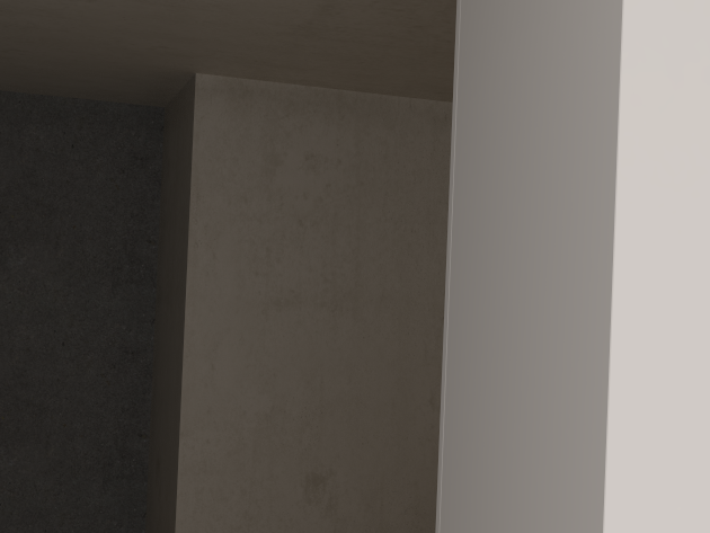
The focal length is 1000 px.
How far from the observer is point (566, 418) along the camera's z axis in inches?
67.2

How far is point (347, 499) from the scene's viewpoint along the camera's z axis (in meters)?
4.59

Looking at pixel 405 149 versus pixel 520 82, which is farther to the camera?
pixel 405 149

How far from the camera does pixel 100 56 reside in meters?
4.18

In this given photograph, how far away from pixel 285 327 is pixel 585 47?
116 inches

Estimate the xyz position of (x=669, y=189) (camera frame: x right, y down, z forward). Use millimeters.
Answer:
(506, -123, 1653)

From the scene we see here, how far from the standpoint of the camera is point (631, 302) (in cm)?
162

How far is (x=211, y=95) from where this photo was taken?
4437mm

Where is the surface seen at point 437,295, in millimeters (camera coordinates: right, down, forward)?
(392, 141, 4791)

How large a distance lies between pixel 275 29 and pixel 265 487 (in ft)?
6.61

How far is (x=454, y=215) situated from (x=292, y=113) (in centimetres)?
254

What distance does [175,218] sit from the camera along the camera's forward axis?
15.4 feet

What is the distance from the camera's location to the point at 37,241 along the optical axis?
16.1 feet

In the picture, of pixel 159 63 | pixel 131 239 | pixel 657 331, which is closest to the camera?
pixel 657 331

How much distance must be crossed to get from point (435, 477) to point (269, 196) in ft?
5.06

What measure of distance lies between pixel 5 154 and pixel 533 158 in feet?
12.0

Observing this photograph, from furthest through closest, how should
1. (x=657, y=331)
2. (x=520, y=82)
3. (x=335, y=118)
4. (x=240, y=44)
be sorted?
(x=335, y=118), (x=240, y=44), (x=520, y=82), (x=657, y=331)

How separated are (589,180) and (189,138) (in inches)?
119

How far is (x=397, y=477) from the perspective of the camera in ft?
15.4

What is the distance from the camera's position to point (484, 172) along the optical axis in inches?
80.2

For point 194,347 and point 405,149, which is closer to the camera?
point 194,347

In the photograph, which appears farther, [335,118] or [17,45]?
[335,118]

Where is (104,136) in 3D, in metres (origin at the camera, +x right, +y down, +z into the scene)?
(-1.28, -0.66, 5.04)
